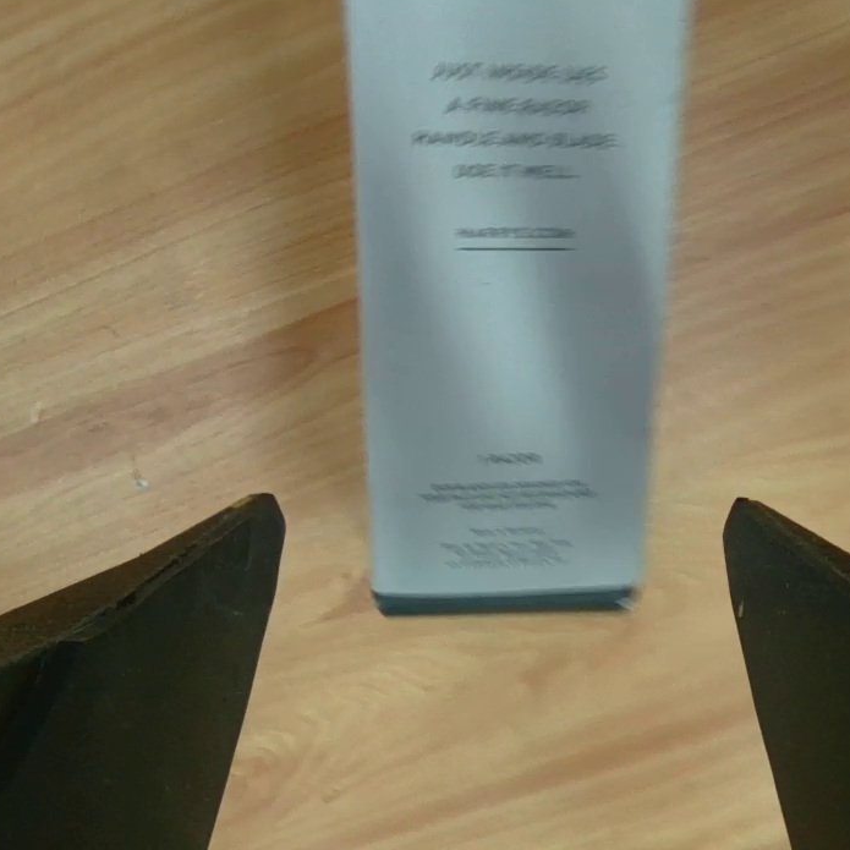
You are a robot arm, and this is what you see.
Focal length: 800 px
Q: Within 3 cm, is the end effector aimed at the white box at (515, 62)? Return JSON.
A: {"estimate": false}
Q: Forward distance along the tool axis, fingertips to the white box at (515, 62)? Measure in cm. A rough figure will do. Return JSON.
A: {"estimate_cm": 5}
